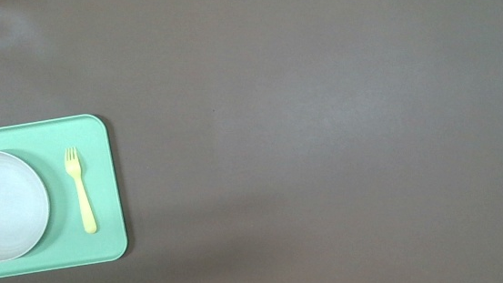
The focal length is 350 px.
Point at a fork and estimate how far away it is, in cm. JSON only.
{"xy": [71, 156], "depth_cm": 62.2}
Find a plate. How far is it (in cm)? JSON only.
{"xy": [16, 196], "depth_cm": 62.5}
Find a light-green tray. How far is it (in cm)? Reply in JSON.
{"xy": [38, 143], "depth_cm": 62.1}
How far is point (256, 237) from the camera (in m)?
0.638
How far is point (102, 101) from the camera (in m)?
0.618
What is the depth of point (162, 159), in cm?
62.7
